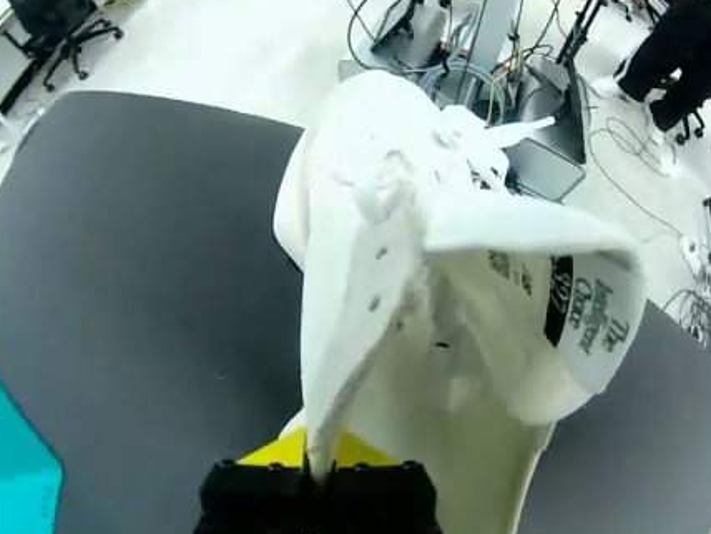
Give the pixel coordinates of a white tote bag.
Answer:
[441, 296]

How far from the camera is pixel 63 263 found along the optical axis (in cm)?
28.3

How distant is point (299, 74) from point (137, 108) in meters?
1.144

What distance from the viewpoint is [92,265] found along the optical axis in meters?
0.280

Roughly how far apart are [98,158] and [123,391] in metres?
0.272

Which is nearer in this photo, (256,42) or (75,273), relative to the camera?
(75,273)

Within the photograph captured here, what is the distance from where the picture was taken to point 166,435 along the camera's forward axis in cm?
23.6

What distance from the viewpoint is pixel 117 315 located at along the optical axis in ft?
0.871

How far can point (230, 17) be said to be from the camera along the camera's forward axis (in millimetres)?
1473

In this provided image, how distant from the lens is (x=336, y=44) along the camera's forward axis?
1349 millimetres

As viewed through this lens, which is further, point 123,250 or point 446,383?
point 123,250

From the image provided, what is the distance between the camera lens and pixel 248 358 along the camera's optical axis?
9.98 inches

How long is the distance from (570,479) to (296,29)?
1.835 meters

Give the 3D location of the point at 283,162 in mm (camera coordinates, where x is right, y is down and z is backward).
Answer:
(-62, -94, -298)

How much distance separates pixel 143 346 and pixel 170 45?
193.9cm

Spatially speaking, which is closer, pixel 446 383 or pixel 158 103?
pixel 446 383

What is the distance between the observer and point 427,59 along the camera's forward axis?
0.915m

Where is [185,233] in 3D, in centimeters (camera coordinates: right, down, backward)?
(-14.9, -3.2, -28.4)
